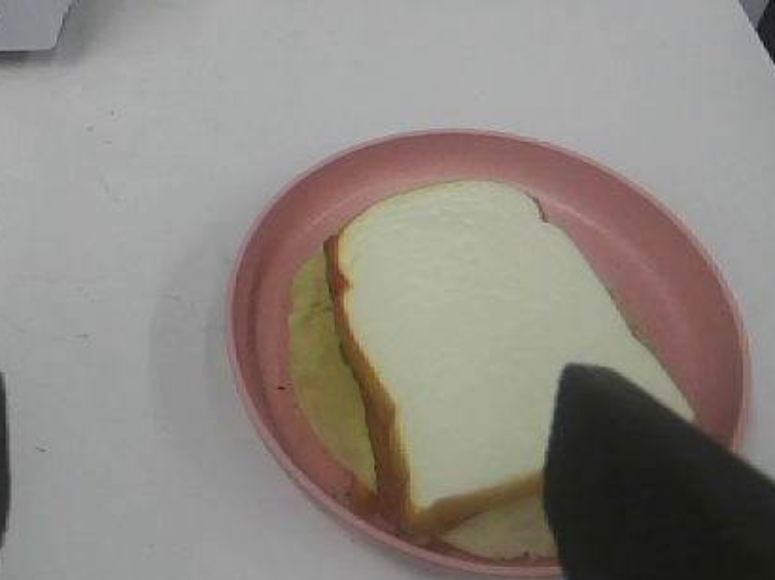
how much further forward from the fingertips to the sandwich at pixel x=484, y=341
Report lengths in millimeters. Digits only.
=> 208
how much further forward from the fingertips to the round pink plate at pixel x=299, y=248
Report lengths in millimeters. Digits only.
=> 295
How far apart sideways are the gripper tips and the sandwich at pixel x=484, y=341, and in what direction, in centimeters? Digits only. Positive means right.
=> +8.2
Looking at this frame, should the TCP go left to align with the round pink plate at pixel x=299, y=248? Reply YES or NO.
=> NO
